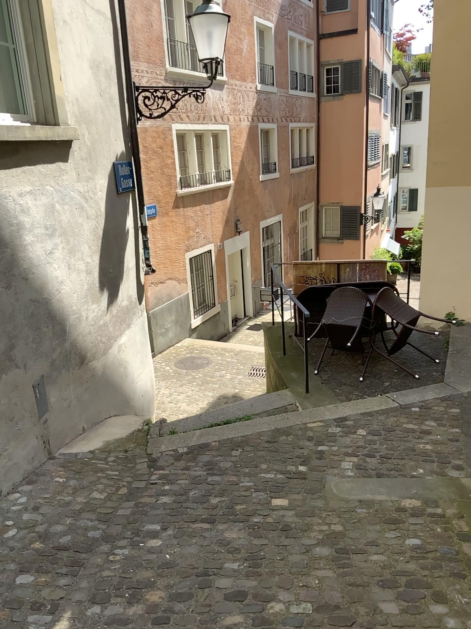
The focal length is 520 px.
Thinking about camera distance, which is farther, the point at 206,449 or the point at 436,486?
the point at 206,449

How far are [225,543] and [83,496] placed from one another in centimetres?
113

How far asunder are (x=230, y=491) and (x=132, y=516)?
2.14 feet

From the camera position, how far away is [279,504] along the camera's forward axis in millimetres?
3205

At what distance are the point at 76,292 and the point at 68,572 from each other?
2385mm

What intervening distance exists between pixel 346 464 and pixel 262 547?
1.24 meters

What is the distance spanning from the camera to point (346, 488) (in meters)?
3.35

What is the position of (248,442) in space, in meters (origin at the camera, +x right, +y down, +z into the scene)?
(0.09, 1.06, 4.27)

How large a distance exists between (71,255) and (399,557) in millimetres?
3241

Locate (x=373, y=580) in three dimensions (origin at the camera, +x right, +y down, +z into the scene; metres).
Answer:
(0.62, 1.22, 2.38)

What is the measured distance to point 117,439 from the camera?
4.44 meters

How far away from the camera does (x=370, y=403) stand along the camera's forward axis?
4820 millimetres

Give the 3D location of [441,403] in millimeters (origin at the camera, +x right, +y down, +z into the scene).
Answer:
(1851, 814, 4719)

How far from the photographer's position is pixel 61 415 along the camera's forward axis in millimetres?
4176

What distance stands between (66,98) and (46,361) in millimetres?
2079

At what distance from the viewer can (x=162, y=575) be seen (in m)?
2.53

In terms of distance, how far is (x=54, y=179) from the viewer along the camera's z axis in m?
3.96

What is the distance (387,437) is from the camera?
4125 mm

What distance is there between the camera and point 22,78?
3889mm
